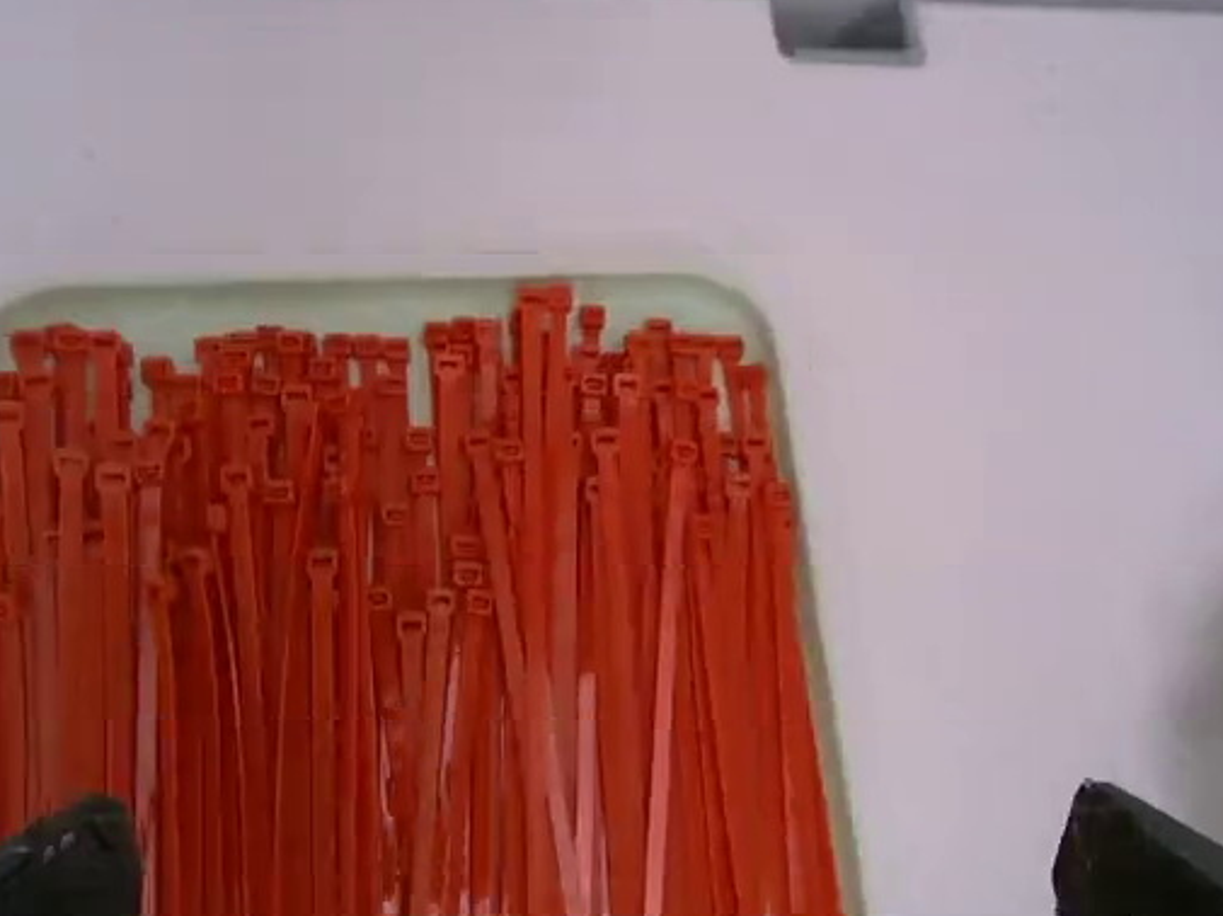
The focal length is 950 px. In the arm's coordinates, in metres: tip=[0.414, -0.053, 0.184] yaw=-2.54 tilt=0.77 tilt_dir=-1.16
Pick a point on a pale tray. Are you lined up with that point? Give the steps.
Pale tray: at (320, 299)
Where the gripper would land if lowered straight down: (481, 806)
Error right in the picture ≈ -0.059 m
Error up in the picture ≈ 0.159 m
Picture right, in the arm's axes = (cos(yaw), sin(yaw)) = (cos(-2.54), sin(-2.54)) = (-0.824, -0.566)
Picture up, in the arm's axes = (-sin(yaw), cos(yaw)) = (0.566, -0.824)
Move = error right × picture right + error up × picture up = -0.059 × (-0.824, -0.566) + 0.159 × (0.566, -0.824) = (0.139, -0.098) m
Goal = tip + move = (0.414, -0.053) + (0.139, -0.098) = (0.553, -0.151) m
Distance to move = √(0.139² + (-0.098)²) = 0.170 m
Lined up (within 0.02 m)? 0.170 ≥ 0.02, so no
